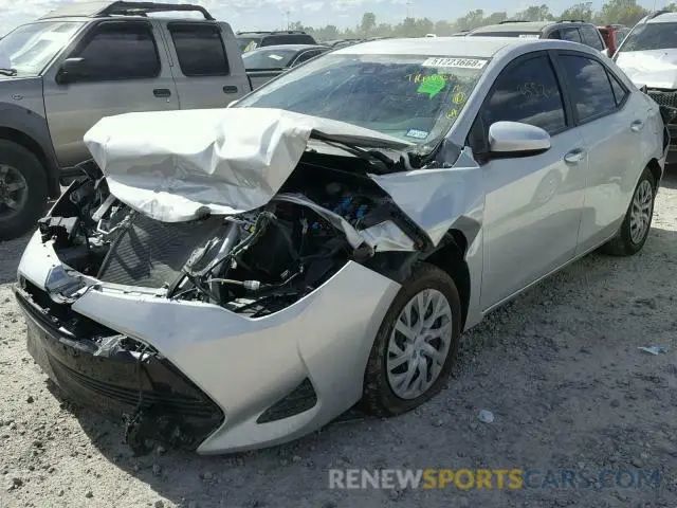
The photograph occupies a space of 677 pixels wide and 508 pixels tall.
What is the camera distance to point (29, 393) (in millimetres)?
3463

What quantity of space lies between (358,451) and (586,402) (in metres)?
1.29

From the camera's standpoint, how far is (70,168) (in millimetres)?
6633

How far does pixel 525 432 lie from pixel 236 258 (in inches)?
64.1

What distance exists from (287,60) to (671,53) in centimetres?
583

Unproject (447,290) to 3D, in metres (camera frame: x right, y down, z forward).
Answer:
(0.56, 0.19, 3.35)

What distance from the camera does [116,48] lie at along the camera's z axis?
684cm

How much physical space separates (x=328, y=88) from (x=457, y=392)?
202cm

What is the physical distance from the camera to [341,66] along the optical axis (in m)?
4.29

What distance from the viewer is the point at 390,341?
3072 mm

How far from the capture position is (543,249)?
4039 mm

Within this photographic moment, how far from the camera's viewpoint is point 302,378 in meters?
2.74

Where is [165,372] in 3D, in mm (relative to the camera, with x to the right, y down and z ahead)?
(-676, 461, 2557)

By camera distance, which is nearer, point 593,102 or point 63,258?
point 63,258

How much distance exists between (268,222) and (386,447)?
1.18 meters

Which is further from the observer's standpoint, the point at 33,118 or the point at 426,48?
the point at 33,118

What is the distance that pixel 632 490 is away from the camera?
279cm

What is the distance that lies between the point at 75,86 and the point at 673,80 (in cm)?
731

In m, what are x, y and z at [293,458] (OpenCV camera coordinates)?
(-0.20, 0.93, 2.96)

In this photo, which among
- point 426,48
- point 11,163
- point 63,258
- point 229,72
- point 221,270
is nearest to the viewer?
point 221,270

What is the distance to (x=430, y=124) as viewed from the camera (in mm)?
3547

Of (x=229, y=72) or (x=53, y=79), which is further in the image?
(x=229, y=72)

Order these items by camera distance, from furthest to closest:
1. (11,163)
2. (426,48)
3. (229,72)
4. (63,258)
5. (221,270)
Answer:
(229,72) > (11,163) > (426,48) > (63,258) > (221,270)
